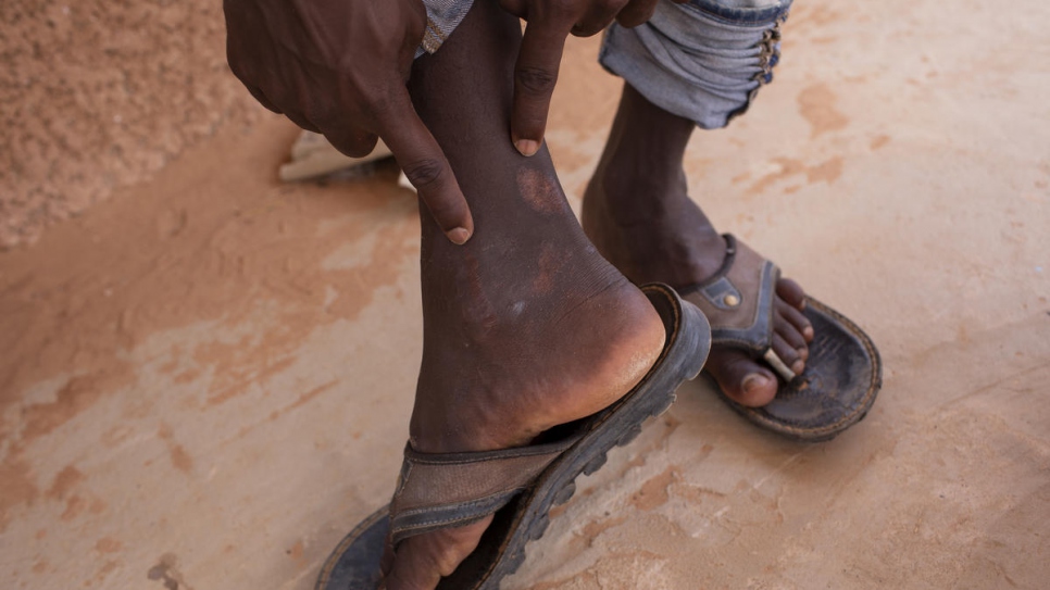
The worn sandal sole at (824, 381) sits 68.1 cm from the camera.
